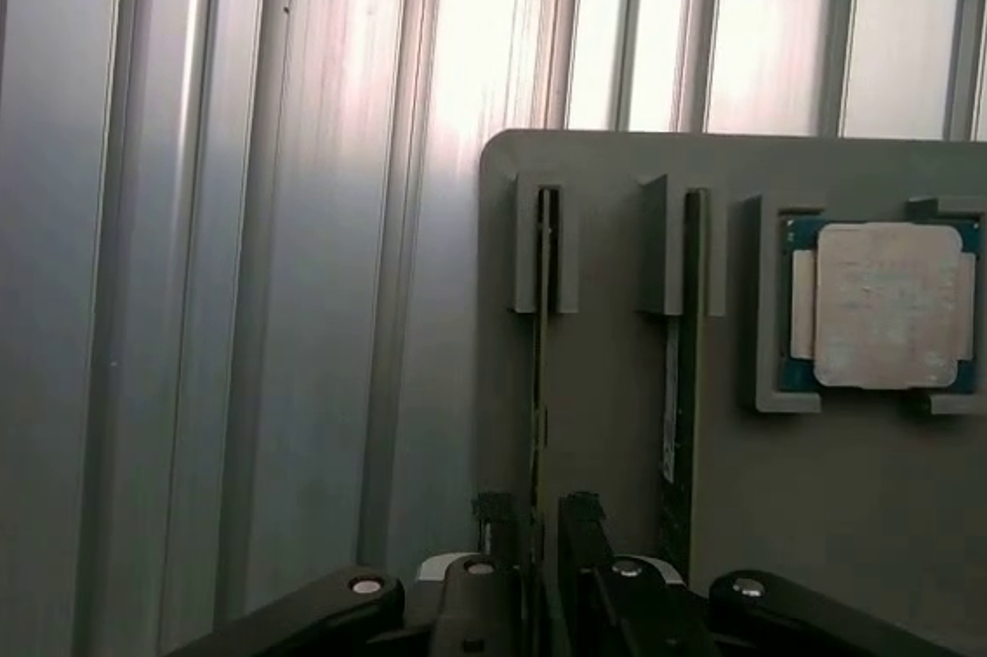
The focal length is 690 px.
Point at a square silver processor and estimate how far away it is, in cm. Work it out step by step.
Position in the image: (892, 332)
Opposite edges: (889, 223), (889, 388)
Size in the image = 388 - 223 = 165 px
Physical size ≈ 4.3 cm
Depth = focal length × physical size / size in the image = 690 × 4.3 / 165 = 18.0 cm
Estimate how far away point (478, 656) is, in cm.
8.0
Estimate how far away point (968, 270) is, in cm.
17.7
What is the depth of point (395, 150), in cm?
19.6
